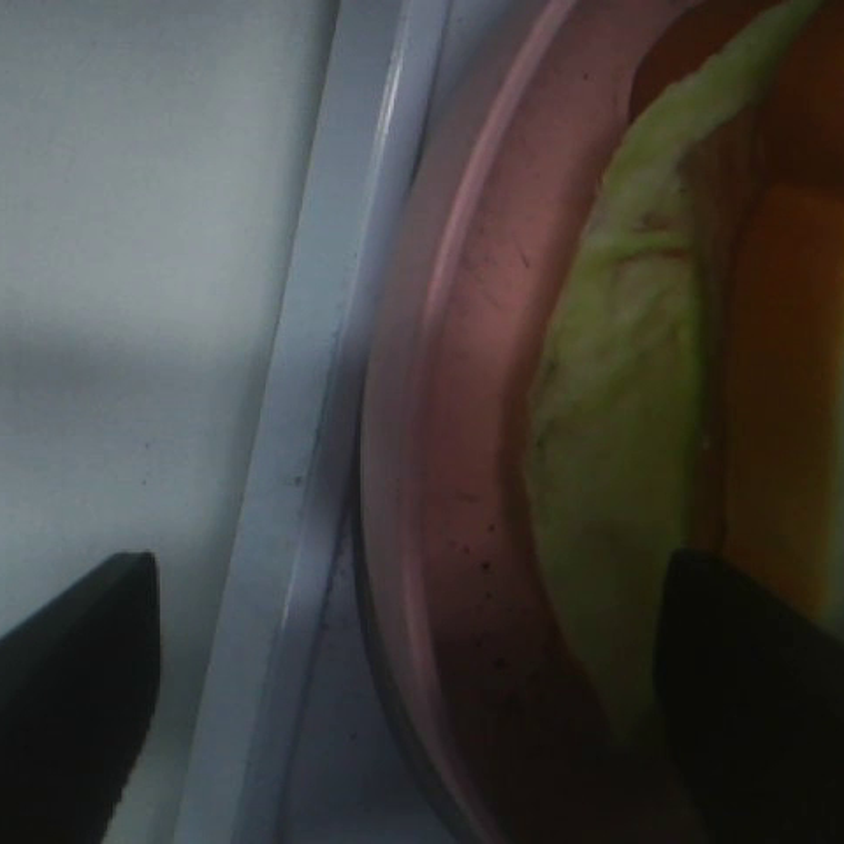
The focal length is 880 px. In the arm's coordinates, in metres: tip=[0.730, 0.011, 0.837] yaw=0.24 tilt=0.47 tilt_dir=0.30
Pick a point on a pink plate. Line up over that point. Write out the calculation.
Pink plate: at (505, 711)
Spot straight below the gripper: (399, 600)
Gap right in the picture ≈ 0.027 m
Gap up in the picture ≈ -0.036 m
Picture right, in the arm's axes = (cos(yaw), sin(yaw)) = (cos(0.24), sin(0.24)) = (0.971, 0.238)
Picture up, in the arm's axes = (-sin(yaw), cos(yaw)) = (-0.238, 0.971)
Move = gap right * picture right + gap up * picture up = 0.027 * (0.971, 0.238) + (-0.036) * (-0.238, 0.971) = (0.035, -0.029) m
Target = tip + move = (0.730, 0.011) + (0.035, -0.029) = (0.765, -0.018) m
Length of the move = sqrt(0.035^2 + (-0.029)^2) = 0.045 m
Lined up before the move (within 0.02 m)? 0.045 >= 0.02, so no
